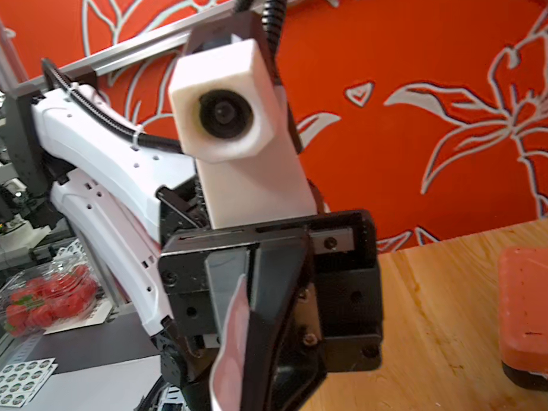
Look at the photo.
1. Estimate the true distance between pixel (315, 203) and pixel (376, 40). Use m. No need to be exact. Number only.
0.53
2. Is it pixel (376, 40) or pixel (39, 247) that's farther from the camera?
pixel (39, 247)
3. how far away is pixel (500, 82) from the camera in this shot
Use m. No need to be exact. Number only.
0.70
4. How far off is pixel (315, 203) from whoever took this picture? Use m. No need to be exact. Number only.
0.22
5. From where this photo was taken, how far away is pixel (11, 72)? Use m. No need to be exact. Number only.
0.65
